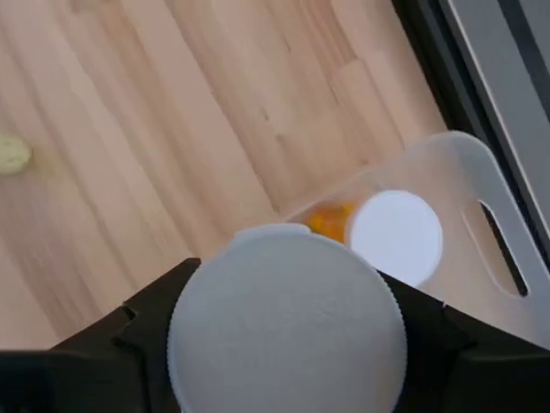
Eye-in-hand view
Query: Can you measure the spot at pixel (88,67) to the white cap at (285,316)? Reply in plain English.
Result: The distance separating the spot at pixel (88,67) and the white cap at (285,316) is roughly 20.1 cm.
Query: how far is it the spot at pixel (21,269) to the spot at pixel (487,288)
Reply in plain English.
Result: The distance separating the spot at pixel (21,269) and the spot at pixel (487,288) is roughly 30.1 cm.
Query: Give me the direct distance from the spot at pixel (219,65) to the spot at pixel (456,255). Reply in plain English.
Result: The vector from the spot at pixel (219,65) to the spot at pixel (456,255) has a length of 20.1 cm.
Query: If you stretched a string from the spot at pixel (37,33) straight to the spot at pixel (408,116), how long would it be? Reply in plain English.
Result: Between the spot at pixel (37,33) and the spot at pixel (408,116), the distance is 23.4 cm.
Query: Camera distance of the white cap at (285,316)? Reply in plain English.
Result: The white cap at (285,316) is at a depth of 7.3 cm.
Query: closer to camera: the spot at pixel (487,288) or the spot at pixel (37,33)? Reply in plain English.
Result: Of the two, the spot at pixel (487,288) and the spot at pixel (37,33), the one nearest the camera is the spot at pixel (37,33).
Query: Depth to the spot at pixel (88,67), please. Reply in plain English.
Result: The camera is separated from the spot at pixel (88,67) by 20.7 cm.
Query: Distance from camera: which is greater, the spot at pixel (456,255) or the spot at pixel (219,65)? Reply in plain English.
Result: Ranking the spot at pixel (456,255) and the spot at pixel (219,65) by depth, the farther comes out as the spot at pixel (456,255).
